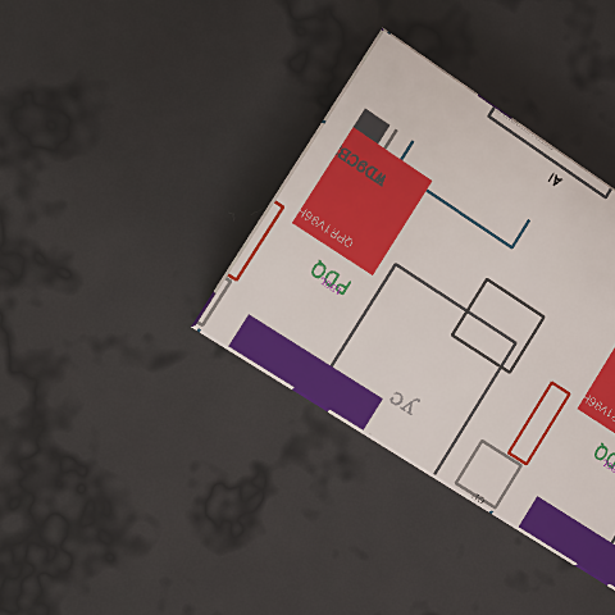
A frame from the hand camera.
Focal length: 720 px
Q: gripper axis vs the box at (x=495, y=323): inside 5 cm?
A: yes
Q: From the wrist cam's point of view, where is the spot at (x=7, y=201) relative to the gripper's aim, horizontally and vertically? (in centimetres)
A: 10 to the left, then 4 up
Q: State the distance between the gripper fingertips and the spot at (x=524, y=575). (in centimetres) Just the number.
A: 15
Q: How far forward along the gripper's pointing direction does the box sit relative to the gripper's fingertips? (in centimetres) Just the number.
A: 9
